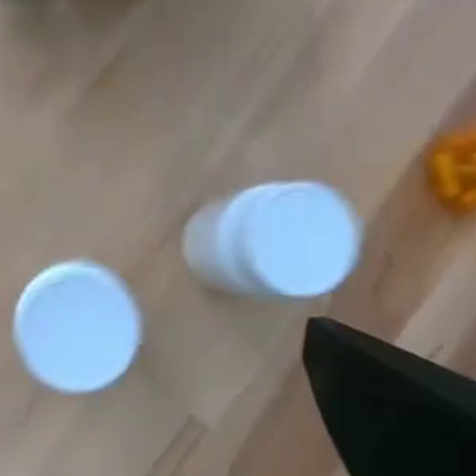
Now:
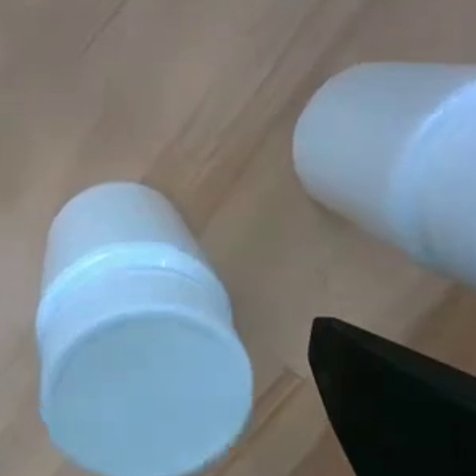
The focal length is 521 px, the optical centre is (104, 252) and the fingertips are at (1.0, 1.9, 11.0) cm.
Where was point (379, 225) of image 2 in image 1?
[228, 283]
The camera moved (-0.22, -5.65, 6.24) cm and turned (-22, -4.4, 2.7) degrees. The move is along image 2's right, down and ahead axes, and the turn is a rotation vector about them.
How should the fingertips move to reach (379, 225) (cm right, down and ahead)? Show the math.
Same point in image 1: (228, 283)
Lens distortion: small
Without the rotation = (228, 283) rotated by (22, 4.4, -2.7) degrees = (276, 67)
Parallax in y = 67 − 225 = -158 px
Pixels from centre = 67 − 252 = -185 px
Depth = (focal length × move down − pixels from centre × move ahead) / parallax = (521 × (-5.65) − (-185) × 6.24) / (-158) = (-2943.65 − (-1154.4)) / (-158) = -1789.25 / (-158) = 11.3 cm
Right of the camera = (x − centre x) × depth / focal length = (379 − 104) × 11.3 / 521 = 6.0 cm
Down from the camera = (y − centre y) × depth / focal length = (225 − 252) × 11.3 / 521 = -0.6 cm
From the fingertips = (right, down, depth) − fingertips = (6.0, -0.6, 11.3) − (1.0, 1.9, 11.0) = (5.0, -2.5, 0.3) cm
Between the fingers? no
